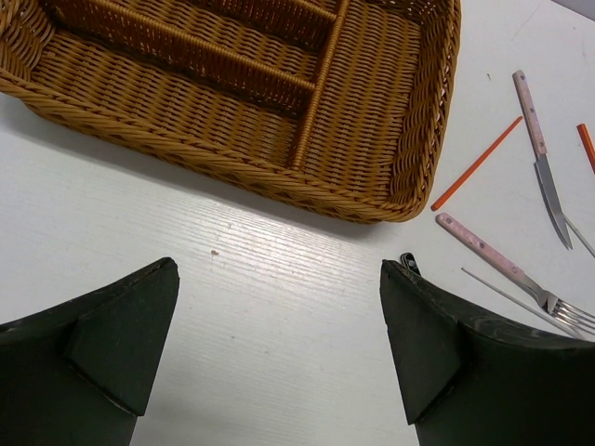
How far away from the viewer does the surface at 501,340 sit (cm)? 6.7 centimeters.
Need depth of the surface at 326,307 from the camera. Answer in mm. The camera is 357 millimeters from the surface at 326,307.
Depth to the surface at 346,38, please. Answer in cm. 41.7 centimeters.
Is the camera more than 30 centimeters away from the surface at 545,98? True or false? true
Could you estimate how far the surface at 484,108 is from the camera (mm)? Approximately 450 millimeters.
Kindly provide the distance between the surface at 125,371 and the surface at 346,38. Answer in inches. Best guess: 16.5 inches.
